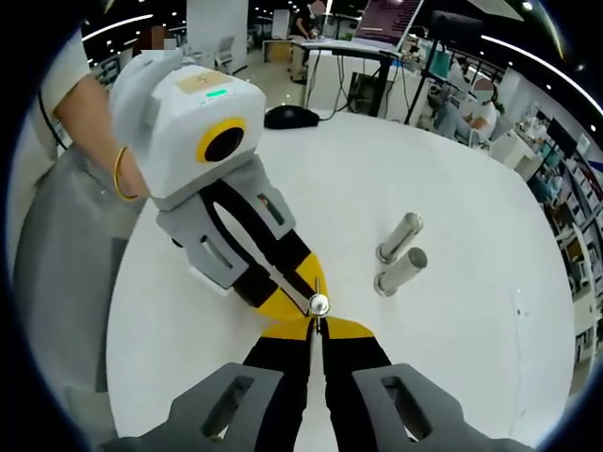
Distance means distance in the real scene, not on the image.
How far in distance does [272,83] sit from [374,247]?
11.731 feet

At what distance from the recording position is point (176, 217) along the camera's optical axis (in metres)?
0.10

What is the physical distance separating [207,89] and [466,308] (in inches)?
12.12

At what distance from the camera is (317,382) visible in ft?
0.44

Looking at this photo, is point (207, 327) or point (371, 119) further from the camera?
point (371, 119)

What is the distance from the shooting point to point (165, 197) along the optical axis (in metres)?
0.08

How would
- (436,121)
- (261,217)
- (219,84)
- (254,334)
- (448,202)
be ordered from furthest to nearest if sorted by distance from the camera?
(436,121)
(448,202)
(254,334)
(261,217)
(219,84)

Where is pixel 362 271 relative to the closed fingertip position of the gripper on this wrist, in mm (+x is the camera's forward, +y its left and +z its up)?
(74, -49, 18)

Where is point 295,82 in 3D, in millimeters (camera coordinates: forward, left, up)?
(2782, 273, 2564)

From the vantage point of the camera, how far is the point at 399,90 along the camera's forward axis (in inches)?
56.23

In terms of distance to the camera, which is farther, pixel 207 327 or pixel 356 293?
pixel 356 293

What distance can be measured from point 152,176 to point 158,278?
157 mm

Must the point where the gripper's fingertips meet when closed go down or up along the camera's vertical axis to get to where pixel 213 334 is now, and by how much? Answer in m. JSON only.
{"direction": "down", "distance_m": 0.035}

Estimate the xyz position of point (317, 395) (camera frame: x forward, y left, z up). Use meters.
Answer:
(0.128, -0.005, -0.143)

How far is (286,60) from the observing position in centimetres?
341.8

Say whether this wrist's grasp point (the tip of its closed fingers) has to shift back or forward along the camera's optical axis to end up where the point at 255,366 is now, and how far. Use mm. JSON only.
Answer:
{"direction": "back", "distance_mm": 63}

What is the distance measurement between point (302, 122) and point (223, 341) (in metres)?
0.37

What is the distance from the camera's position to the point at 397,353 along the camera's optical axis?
0.15 metres

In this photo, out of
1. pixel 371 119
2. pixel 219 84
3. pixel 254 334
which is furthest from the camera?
pixel 371 119

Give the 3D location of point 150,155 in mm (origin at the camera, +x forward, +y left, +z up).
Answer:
(63, 71, 33)

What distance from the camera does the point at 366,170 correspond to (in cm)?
29.2

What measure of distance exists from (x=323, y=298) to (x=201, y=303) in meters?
0.13

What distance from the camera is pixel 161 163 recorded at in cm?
6.5

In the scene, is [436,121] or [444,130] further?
[436,121]

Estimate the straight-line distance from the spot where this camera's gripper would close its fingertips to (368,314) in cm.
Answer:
7.4

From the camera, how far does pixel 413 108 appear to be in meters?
1.40

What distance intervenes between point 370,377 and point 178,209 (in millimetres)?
128
